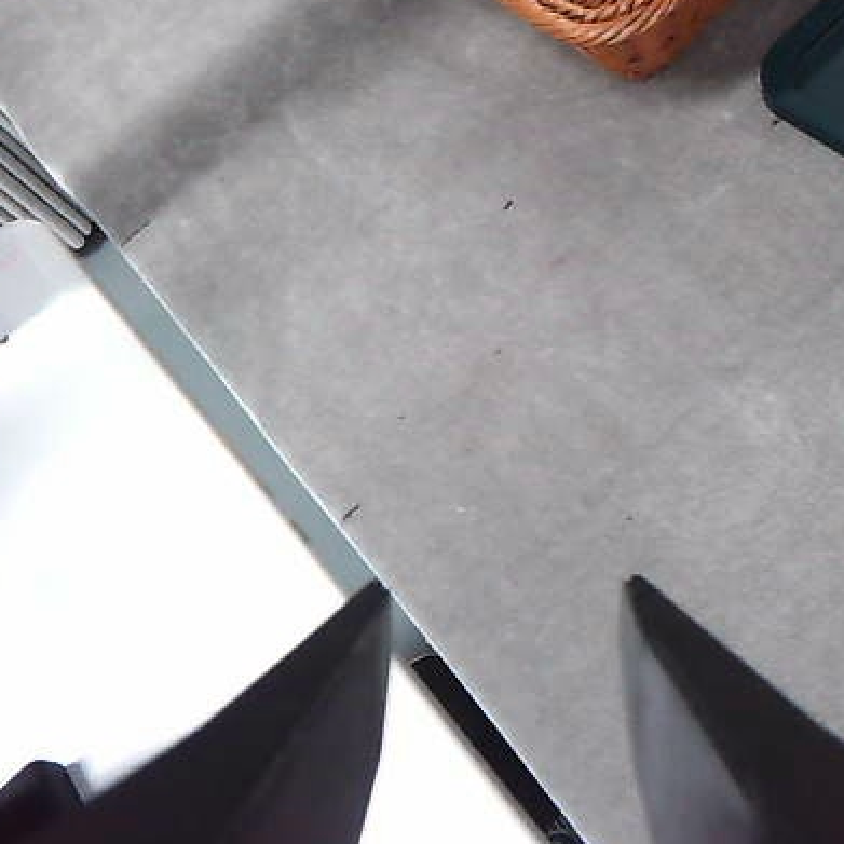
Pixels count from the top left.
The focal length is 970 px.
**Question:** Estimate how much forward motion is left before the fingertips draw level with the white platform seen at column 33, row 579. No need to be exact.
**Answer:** 27 centimetres

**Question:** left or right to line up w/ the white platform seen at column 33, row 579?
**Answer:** left

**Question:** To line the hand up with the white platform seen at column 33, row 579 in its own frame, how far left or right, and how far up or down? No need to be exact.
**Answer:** left 21 centimetres and down 17 centimetres

